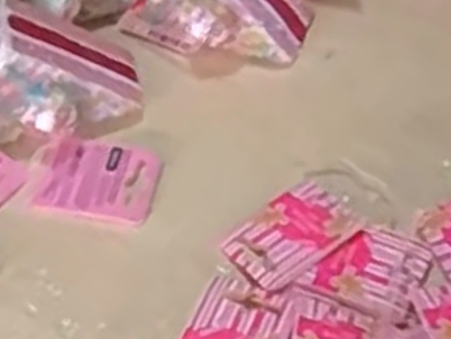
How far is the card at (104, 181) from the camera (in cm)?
51.6
